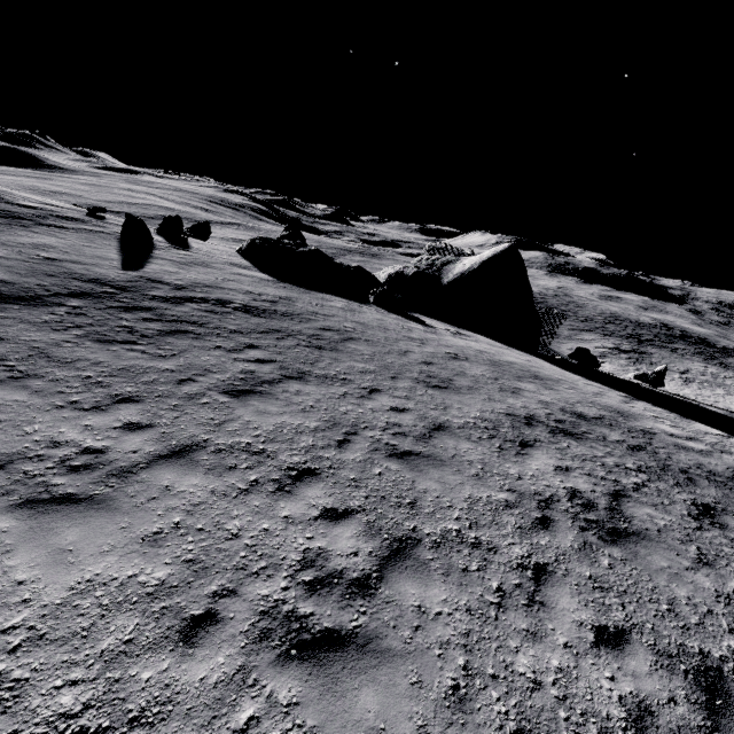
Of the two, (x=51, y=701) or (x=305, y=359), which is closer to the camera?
(x=51, y=701)

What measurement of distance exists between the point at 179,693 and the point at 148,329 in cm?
967

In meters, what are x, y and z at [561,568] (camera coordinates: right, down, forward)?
(3.10, 3.21, 5.86)

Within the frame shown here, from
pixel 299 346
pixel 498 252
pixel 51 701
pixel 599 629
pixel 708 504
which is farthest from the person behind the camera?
pixel 498 252

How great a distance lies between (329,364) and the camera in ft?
37.2

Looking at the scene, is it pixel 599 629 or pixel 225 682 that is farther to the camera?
pixel 599 629

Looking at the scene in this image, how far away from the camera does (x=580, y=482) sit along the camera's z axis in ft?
27.2

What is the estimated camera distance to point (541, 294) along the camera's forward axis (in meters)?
73.6

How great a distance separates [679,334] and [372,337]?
7362 centimetres

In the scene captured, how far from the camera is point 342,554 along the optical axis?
527cm

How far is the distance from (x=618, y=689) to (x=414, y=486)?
144 inches

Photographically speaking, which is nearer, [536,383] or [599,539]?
[599,539]

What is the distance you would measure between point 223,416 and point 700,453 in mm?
13877

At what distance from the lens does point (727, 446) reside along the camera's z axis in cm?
1288

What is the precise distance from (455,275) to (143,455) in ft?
79.0

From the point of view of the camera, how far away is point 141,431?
6.77 metres

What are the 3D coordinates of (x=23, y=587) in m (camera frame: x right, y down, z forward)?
(-3.77, 2.42, 4.02)

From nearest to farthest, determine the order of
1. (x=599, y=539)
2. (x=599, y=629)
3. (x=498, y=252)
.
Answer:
(x=599, y=629), (x=599, y=539), (x=498, y=252)

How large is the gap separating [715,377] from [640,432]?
47.7 meters

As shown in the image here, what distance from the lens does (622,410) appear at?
46.5 ft

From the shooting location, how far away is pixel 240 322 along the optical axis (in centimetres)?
1293

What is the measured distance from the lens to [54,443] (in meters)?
6.08

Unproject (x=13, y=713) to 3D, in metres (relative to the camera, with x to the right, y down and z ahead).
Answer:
(-3.01, 2.95, 3.12)
